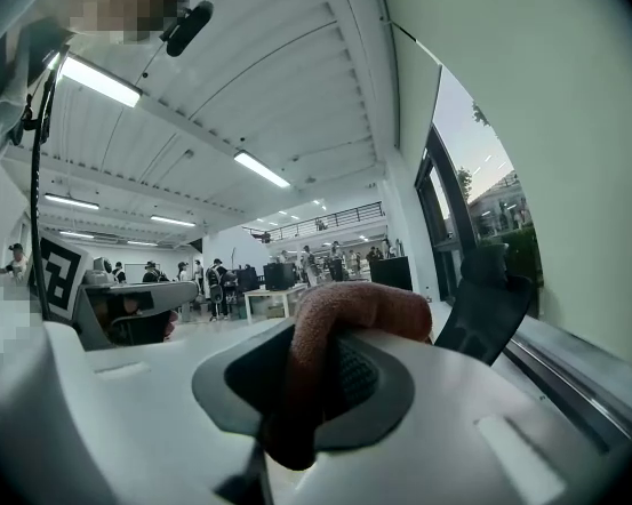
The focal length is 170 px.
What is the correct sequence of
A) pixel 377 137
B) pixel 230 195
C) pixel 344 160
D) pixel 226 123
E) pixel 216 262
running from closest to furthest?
pixel 226 123 → pixel 377 137 → pixel 344 160 → pixel 230 195 → pixel 216 262

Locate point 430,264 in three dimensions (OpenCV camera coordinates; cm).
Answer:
(147.2, 17.9, 201.4)

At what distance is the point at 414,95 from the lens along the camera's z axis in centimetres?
90.9

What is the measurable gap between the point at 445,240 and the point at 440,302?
796 mm

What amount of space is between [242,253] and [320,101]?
442.9 centimetres

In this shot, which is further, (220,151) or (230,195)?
(230,195)

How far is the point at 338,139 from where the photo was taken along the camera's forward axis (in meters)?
2.37

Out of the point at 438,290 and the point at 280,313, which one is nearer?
the point at 438,290

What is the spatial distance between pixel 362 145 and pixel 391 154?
2.028 feet

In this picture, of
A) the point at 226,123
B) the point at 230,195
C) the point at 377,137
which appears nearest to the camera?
the point at 226,123

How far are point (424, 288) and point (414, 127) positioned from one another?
1866 millimetres

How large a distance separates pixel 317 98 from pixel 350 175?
2.12m

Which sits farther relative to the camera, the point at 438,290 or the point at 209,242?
the point at 209,242

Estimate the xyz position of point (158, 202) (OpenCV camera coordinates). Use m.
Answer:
(-3.776, -1.102, 3.114)

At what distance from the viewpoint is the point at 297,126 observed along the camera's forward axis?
77.13 inches

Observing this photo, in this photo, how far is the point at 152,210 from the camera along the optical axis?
337.9cm

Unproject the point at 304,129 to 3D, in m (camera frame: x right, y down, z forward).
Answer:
(-0.152, -1.711, 2.051)

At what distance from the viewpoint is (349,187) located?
3587 mm

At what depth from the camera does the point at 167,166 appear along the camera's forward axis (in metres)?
2.08

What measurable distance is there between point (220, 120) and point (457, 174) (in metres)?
2.57

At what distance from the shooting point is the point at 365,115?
1898 mm

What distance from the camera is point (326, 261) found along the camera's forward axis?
540.3 centimetres

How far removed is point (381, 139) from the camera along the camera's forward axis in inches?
79.40
